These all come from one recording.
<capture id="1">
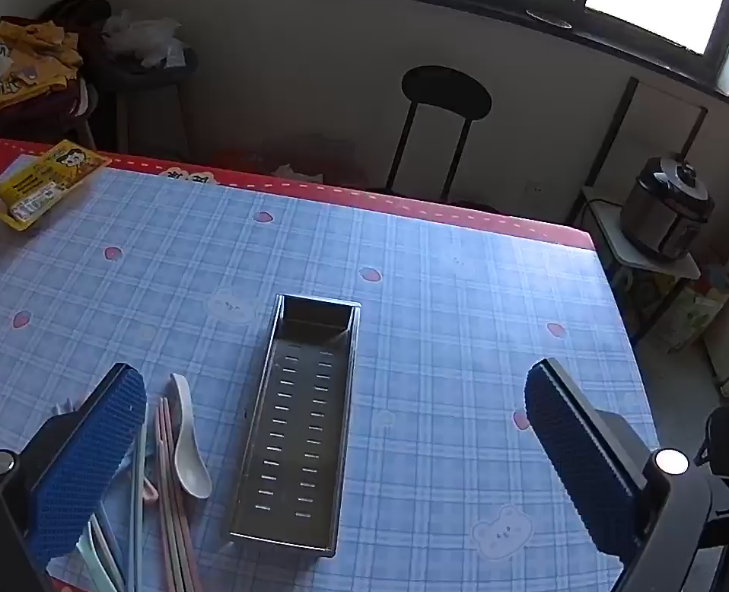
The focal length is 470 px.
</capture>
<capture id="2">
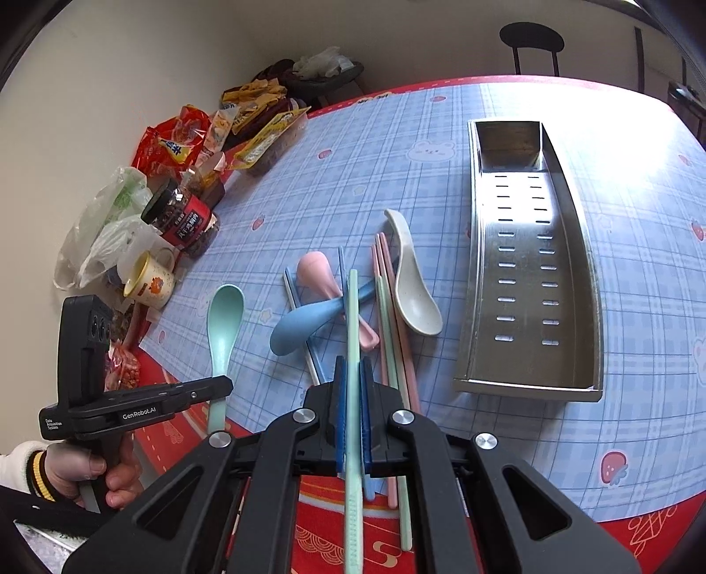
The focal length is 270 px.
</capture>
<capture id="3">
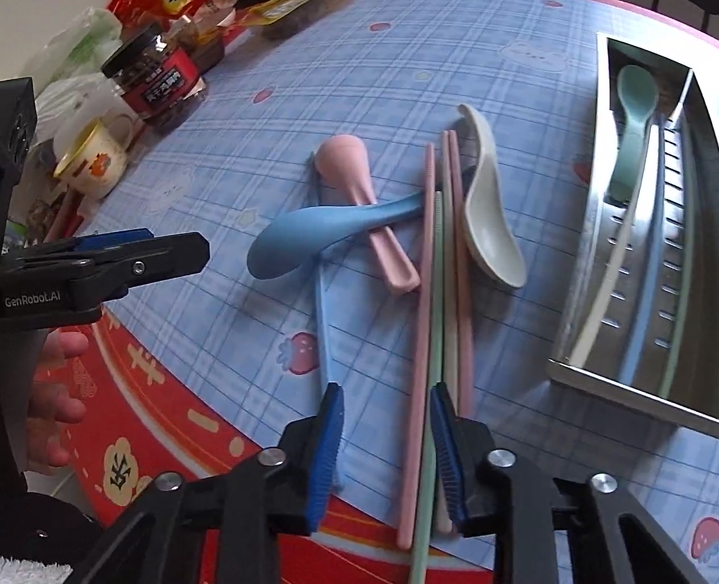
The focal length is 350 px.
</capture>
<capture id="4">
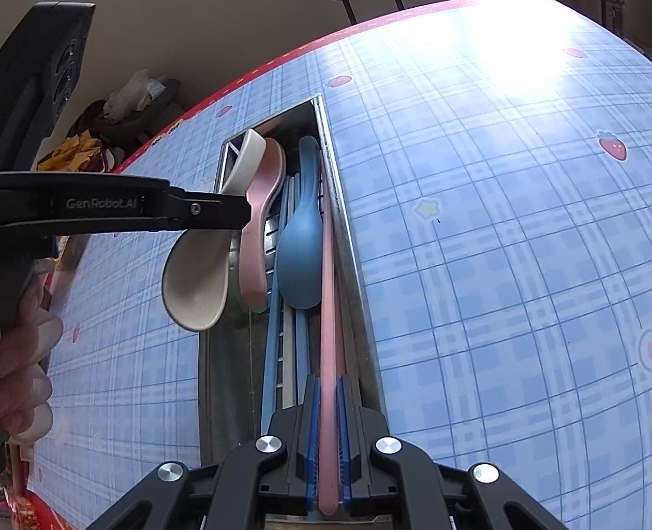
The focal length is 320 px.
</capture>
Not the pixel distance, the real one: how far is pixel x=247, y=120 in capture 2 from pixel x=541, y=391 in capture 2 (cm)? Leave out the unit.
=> 98.2
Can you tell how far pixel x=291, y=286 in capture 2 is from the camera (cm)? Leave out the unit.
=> 29.4
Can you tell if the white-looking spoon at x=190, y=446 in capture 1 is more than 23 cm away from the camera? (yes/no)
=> yes
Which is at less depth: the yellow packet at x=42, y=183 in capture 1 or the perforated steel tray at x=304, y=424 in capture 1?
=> perforated steel tray
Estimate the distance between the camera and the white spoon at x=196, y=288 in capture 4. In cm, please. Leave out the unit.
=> 14.6
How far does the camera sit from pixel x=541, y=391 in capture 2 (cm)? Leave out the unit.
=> 11.7
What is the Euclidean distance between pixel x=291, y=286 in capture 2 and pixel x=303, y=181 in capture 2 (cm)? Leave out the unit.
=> 19.8
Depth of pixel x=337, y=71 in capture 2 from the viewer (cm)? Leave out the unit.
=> 78.6
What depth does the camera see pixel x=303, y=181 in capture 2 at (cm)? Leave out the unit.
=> 39.7
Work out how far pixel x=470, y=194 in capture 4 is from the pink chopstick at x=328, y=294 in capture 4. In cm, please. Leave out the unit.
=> 11.2
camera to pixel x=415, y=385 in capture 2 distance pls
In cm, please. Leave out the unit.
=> 18.4
